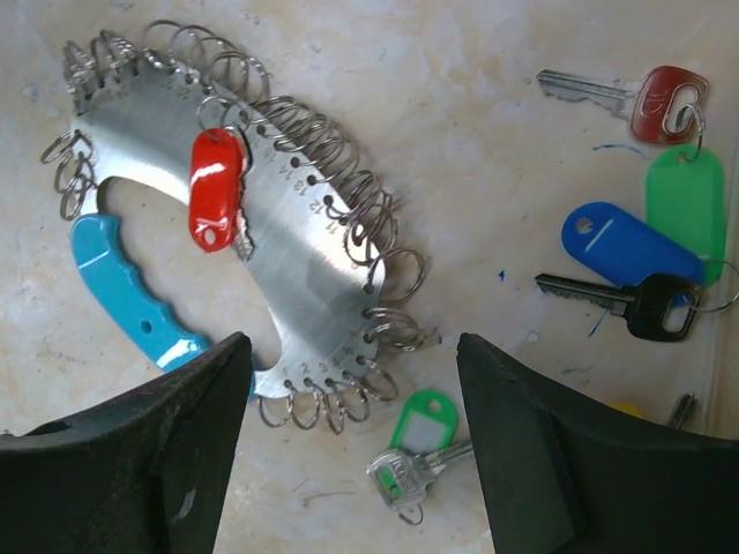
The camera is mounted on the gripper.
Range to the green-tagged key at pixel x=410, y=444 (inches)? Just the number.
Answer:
7.3
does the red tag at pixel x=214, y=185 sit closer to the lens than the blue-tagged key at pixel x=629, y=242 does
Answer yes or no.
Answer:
no
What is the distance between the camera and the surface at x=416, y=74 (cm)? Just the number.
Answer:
16.7
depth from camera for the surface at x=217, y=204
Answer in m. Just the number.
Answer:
0.179
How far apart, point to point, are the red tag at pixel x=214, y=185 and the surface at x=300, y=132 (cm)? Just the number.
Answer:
4.0
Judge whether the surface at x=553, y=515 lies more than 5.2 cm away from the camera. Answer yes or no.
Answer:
yes
